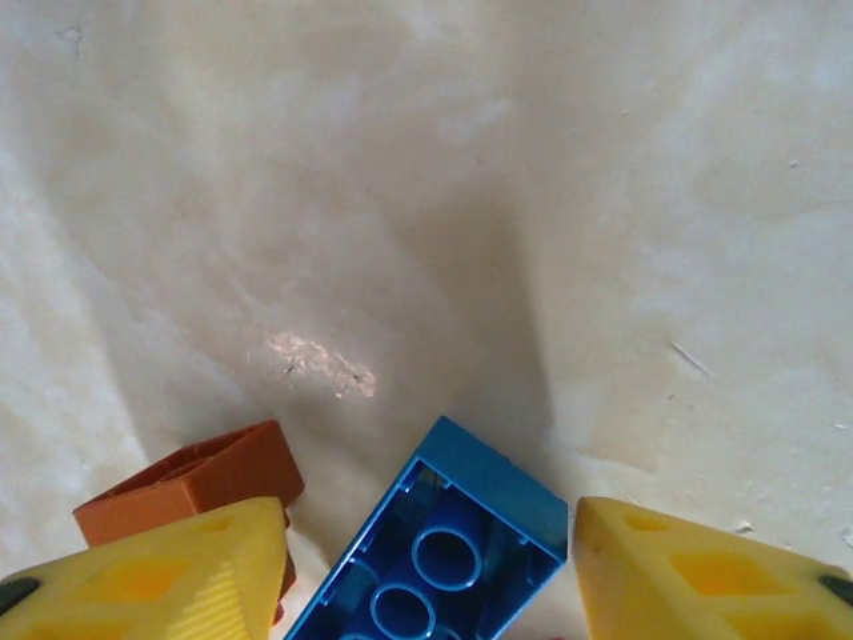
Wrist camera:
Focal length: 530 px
If you rotated the image a half turn, which side of the blue lego at (447,562) would the orange lego at (201,487) be on, left or right? right
Measuring horizontal pixel position from the image's left edge, is the orange lego at (201,487) farther from that edge than the blue lego at (447,562)? no
